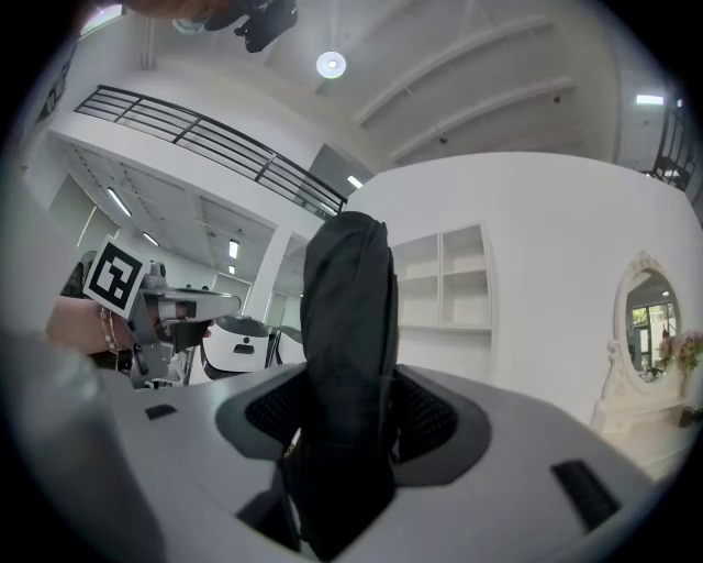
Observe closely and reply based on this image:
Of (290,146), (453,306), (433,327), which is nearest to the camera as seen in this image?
(433,327)

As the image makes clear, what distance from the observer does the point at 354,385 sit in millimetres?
88

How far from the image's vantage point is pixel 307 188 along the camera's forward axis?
2.724 metres

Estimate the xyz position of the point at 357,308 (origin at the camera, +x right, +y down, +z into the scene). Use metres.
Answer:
(0.003, 0.016, 0.100)

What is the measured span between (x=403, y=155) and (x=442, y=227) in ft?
14.541

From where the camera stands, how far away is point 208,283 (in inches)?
178.60

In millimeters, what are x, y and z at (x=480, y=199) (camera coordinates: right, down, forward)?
(1074, -697, 1110)

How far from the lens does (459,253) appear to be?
1.137 meters

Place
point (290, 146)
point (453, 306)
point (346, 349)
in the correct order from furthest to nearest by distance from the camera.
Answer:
point (290, 146) → point (453, 306) → point (346, 349)

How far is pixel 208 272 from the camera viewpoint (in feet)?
14.980

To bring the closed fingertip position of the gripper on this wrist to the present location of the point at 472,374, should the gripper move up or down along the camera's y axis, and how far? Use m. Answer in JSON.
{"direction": "down", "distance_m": 0.510}

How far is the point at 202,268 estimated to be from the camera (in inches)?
174.78

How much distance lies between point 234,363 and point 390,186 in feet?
8.788

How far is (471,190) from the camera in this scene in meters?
1.191

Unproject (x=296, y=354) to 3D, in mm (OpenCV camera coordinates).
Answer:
(-514, 653, 1382)

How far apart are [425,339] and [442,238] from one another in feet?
2.400

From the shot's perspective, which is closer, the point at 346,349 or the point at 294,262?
the point at 346,349

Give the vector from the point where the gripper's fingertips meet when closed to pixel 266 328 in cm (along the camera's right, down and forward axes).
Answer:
(-74.7, 34.8, 121.2)

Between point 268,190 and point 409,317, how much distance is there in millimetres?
2442

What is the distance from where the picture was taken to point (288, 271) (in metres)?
4.175

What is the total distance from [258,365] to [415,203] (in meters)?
2.181

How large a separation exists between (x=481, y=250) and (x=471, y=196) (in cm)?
56.5

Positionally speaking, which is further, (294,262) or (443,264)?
(294,262)

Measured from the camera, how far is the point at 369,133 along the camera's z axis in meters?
3.818

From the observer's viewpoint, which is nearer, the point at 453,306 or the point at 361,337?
the point at 361,337

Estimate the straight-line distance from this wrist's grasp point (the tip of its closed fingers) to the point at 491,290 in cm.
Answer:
93.9

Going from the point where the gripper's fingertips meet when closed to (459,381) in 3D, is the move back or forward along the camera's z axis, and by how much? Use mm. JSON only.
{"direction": "back", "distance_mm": 34}
